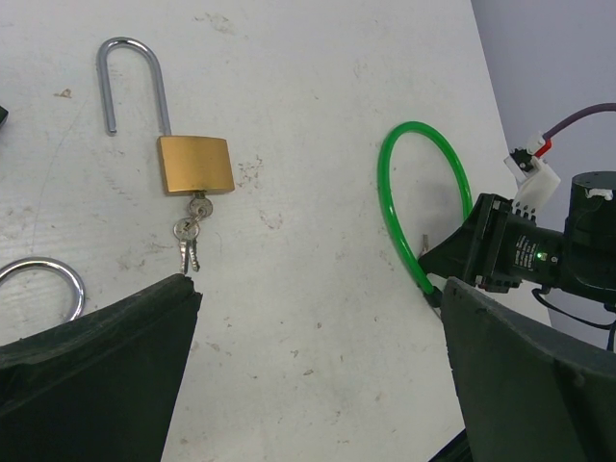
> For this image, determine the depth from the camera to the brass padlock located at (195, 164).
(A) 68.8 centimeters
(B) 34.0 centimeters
(B)
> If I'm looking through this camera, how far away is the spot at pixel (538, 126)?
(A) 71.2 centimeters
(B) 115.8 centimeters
(A)
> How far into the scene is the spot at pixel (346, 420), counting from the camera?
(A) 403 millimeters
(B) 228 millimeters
(A)
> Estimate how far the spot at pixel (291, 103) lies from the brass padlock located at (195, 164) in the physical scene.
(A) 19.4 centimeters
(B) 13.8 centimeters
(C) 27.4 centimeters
(B)
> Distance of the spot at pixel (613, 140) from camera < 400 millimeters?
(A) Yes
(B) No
(B)
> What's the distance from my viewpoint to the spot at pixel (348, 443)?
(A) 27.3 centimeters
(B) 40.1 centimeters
(B)
